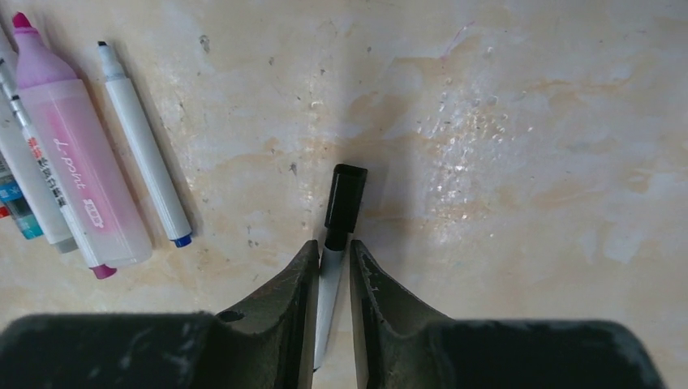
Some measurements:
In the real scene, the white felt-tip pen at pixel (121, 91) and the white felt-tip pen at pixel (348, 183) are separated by 9.3 centimetres, point to point.
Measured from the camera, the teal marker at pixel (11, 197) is 15.5 centimetres away.
